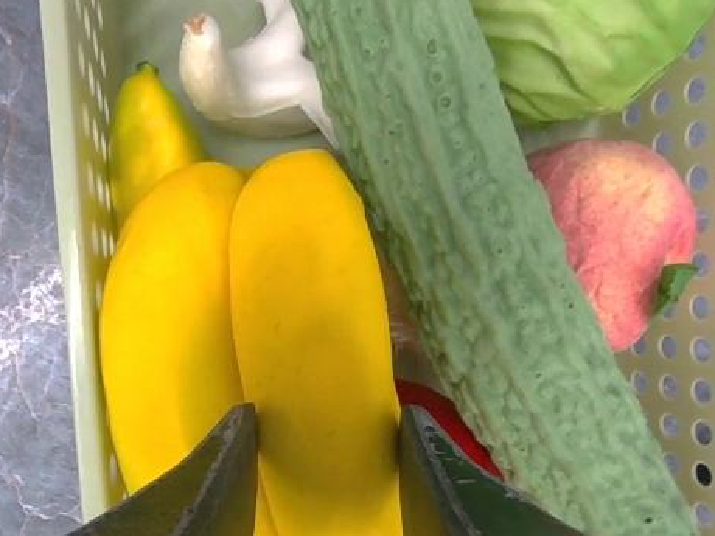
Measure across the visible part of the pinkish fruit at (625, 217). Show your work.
Actual size ≈ 5.7 cm
Edges: (593, 140), (663, 308)
Apparent size = √((663 - 593)² + (308 - 140)²) = 182 px
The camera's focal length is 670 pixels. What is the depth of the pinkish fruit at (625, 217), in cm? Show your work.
Depth = focal length × actual size / apparent size = 670 × 5.7 / 182 = 21.0 cm
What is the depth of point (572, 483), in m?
0.184
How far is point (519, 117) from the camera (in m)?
0.215
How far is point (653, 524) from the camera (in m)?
0.186
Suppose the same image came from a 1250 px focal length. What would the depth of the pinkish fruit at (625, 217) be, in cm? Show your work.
Depth = focal length × actual size / apparent size = 1250 × 5.7 / 182 = 39.1 cm
